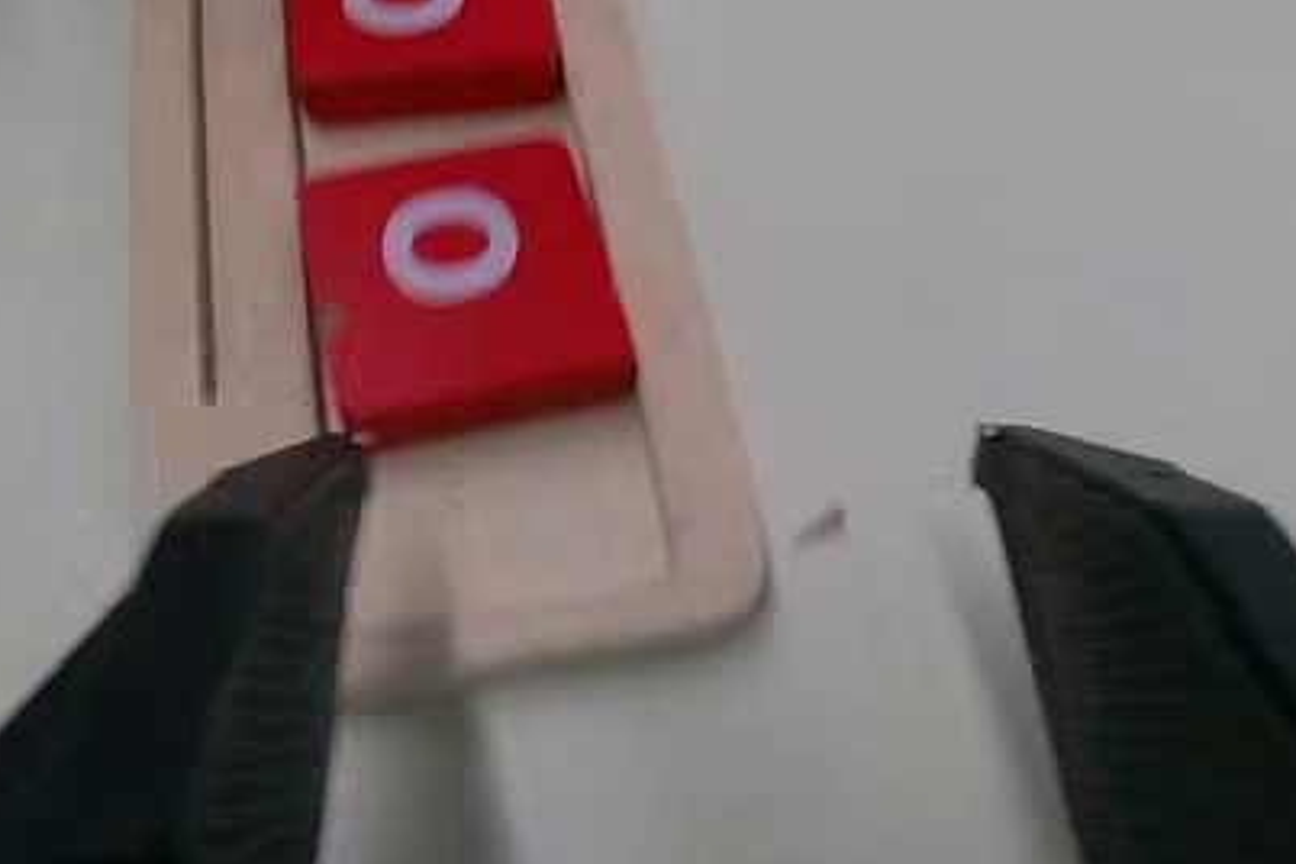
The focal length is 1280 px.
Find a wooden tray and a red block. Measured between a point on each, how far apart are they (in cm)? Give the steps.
Wooden tray: at (585, 533), depth ≈ 13.4 cm
Red block: at (462, 298), depth ≈ 13.9 cm
Offset in the image plane ≈ 2.8 cm
Depth offset = 13.9 − 13.4 = 0.5 cm
Distance = √(offset in the image plane² + depth offset²) = √(2.8² + 0.5²) = 2.8 cm
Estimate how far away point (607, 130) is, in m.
0.158
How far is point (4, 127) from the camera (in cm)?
15.9
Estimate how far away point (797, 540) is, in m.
0.137
